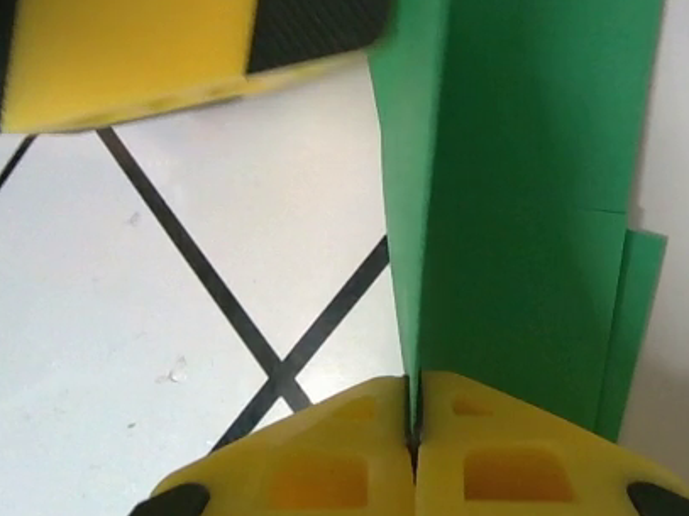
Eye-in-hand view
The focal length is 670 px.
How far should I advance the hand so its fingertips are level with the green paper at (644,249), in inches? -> 0.4 inches
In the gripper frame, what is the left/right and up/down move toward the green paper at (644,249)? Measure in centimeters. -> right by 3.2 centimeters, up by 2.0 centimeters
